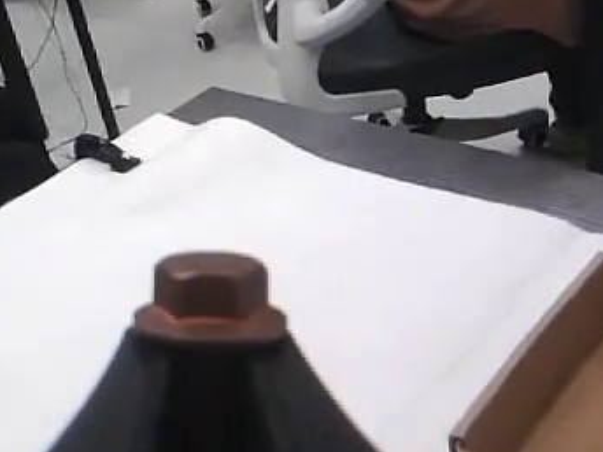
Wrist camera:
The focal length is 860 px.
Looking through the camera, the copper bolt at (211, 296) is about 11.0 cm away.
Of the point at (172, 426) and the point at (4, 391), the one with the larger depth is the point at (4, 391).
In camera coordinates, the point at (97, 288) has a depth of 58.5 cm.
